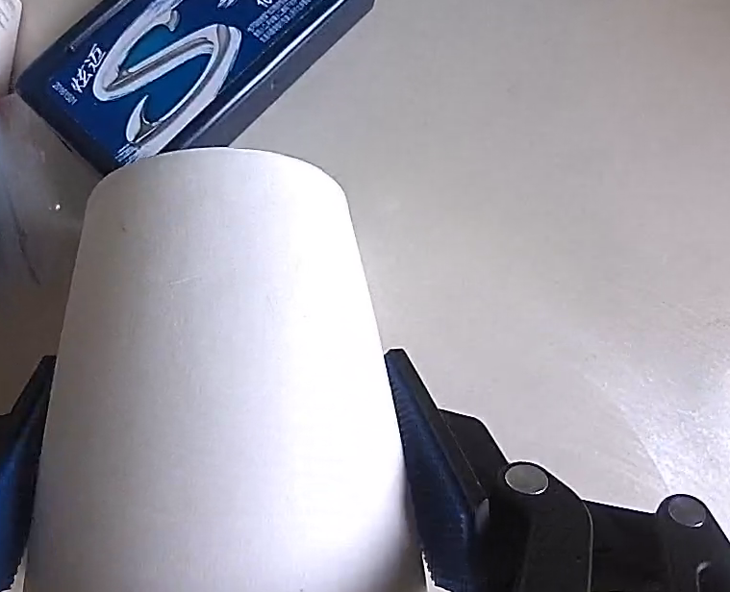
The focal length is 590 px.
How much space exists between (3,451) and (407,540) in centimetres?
6.4

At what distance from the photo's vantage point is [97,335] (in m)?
0.085

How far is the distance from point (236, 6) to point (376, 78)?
0.142ft

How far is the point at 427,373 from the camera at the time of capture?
0.453ft

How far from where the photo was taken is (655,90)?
16.1 cm

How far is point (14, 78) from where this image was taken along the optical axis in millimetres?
146

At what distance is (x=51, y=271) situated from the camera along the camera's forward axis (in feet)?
0.441

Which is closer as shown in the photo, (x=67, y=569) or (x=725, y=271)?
(x=67, y=569)

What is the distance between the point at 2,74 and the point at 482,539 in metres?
0.167

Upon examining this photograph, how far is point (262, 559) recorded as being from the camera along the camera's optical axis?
0.230 feet

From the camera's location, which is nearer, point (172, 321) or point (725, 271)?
point (172, 321)

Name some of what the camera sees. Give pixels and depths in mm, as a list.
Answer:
- dark blue gum box (214, 37): 128 mm
- upturned white paper cup (214, 412): 78 mm

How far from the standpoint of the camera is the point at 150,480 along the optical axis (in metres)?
0.073

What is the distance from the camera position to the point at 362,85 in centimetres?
15.2

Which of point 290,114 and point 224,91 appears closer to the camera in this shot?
point 224,91

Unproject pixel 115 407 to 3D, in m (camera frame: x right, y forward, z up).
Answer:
(-0.035, 0.078, -0.017)

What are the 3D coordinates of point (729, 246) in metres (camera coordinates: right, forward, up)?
(0.111, 0.152, 0.010)
